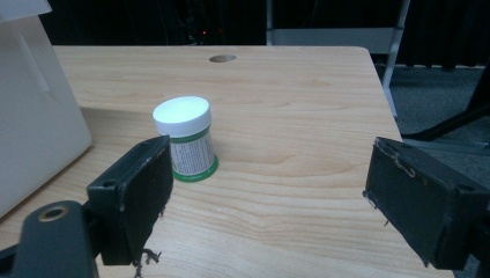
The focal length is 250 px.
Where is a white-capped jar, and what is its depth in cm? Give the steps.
Location: (183, 114)
Endpoints: (177, 97), (200, 180)
Size in pixels = √((200 - 177)² + (180 - 97)²) = 86 px
Actual size ≈ 6.5 cm
Depth = focal length × actual size / size in pixels = 250 × 6.5 / 86 = 18.9 cm
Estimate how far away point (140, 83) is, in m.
0.381
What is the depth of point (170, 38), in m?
1.974
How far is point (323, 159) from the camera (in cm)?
20.6
